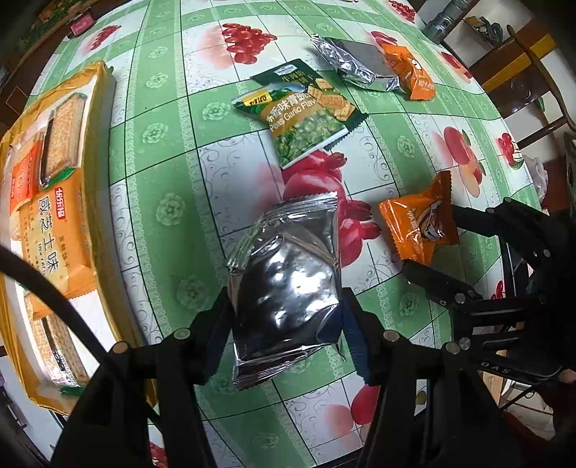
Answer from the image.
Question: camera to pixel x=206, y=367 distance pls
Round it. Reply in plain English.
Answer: Pixel x=206, y=367 sits about 0.07 meters away.

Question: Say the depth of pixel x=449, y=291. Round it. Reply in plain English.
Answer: Roughly 0.10 meters from the viewpoint.

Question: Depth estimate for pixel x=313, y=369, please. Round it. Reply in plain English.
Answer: The depth is 0.13 meters.

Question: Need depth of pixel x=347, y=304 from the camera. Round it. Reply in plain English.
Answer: Close to 0.10 meters.

